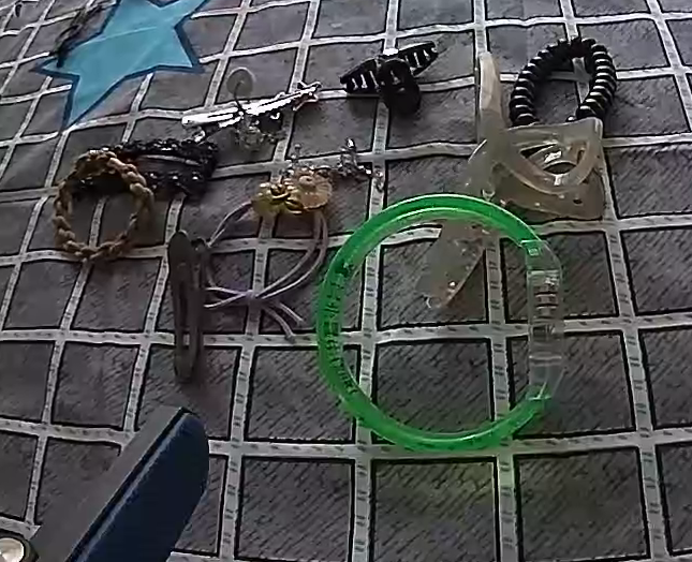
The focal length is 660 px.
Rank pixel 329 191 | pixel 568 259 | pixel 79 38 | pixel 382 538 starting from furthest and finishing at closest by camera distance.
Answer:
pixel 79 38, pixel 329 191, pixel 568 259, pixel 382 538

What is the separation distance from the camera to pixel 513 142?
214mm

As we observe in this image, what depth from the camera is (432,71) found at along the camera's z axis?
0.282 m

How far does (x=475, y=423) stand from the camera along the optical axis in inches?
7.76

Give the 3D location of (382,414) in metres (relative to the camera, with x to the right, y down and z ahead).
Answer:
(0.010, 0.040, 0.194)

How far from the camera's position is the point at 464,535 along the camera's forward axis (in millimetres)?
181

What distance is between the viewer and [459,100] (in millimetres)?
269

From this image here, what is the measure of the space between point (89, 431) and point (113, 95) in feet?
0.613

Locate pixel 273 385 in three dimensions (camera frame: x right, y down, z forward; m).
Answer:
(-0.025, 0.035, 0.222)

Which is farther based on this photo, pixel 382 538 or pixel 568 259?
pixel 568 259

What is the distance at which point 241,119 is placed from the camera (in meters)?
0.287

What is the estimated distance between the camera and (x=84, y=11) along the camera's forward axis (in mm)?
398

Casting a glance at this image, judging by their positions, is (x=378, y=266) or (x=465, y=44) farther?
(x=465, y=44)

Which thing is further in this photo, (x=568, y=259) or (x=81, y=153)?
(x=81, y=153)

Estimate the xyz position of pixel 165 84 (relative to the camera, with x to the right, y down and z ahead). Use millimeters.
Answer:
(-96, -98, 323)

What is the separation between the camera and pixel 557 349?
7.23 inches

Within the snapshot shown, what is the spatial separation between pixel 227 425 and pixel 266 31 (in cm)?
20.9

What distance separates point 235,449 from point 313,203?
95 mm

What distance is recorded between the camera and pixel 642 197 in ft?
0.730

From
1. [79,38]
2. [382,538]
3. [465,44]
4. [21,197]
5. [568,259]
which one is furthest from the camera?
[79,38]

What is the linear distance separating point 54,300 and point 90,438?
0.226 feet

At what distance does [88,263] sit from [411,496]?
172mm

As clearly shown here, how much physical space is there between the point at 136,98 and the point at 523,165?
0.210 metres
